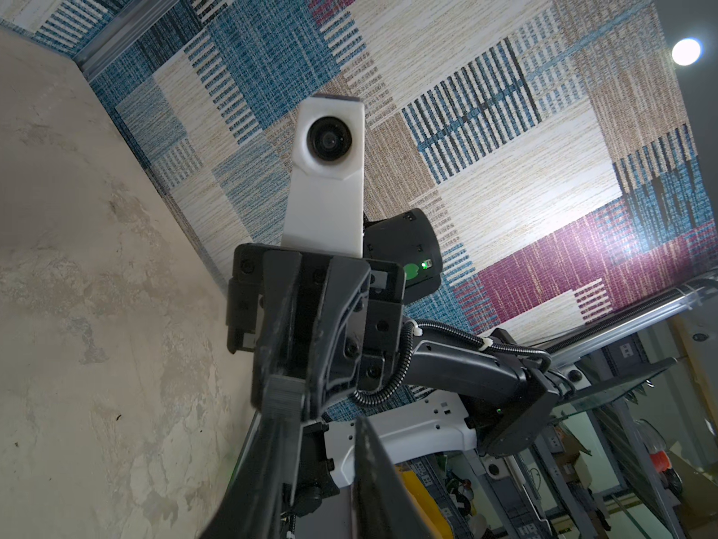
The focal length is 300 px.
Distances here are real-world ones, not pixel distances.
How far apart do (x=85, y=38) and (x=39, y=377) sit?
622 millimetres

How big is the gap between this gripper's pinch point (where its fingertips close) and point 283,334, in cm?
3.2

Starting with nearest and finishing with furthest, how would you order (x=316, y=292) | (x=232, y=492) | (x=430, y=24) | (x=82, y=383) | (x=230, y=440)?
1. (x=232, y=492)
2. (x=316, y=292)
3. (x=82, y=383)
4. (x=230, y=440)
5. (x=430, y=24)

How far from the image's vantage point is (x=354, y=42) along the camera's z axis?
57.5cm

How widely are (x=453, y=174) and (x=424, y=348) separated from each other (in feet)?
1.415

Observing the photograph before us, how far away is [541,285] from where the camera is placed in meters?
0.713

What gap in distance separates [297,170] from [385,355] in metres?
0.109

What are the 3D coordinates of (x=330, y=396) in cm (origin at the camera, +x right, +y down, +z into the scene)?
(-1.3, 4.9, 12.5)

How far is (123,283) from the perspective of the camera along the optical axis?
394 millimetres

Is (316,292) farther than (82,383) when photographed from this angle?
No

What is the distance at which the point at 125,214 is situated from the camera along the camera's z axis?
1.494 feet

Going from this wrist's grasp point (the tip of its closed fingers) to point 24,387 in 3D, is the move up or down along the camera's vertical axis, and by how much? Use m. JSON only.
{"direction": "down", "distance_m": 0.056}

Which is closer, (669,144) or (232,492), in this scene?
(232,492)

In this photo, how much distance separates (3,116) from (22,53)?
162mm

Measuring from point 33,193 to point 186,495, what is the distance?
40.0cm

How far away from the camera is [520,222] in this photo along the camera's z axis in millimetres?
676

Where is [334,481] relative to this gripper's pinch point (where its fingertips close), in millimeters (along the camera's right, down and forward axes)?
(-21, 207, 301)

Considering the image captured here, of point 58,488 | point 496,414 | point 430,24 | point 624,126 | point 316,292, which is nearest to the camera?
point 316,292

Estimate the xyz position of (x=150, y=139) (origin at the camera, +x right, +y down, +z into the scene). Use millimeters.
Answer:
(-461, -268, 600)

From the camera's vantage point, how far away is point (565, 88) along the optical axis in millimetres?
612

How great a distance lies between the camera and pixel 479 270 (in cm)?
70.1

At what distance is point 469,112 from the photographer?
2.020 feet

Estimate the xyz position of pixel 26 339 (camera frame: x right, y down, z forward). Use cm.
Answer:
(-33.0, 6.6, 25.6)

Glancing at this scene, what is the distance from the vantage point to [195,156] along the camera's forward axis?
613 millimetres

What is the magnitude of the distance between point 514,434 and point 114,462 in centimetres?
44.6

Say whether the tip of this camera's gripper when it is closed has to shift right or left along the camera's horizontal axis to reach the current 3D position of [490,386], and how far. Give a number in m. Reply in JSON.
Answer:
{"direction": "right", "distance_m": 0.154}
